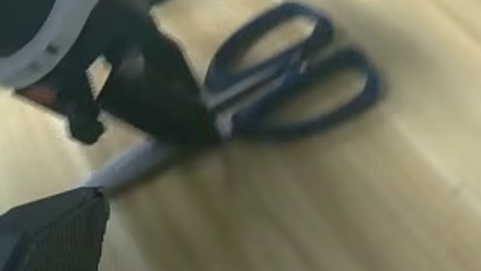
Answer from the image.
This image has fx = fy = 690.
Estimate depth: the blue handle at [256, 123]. 34.3 centimeters
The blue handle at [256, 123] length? 8.0 centimeters
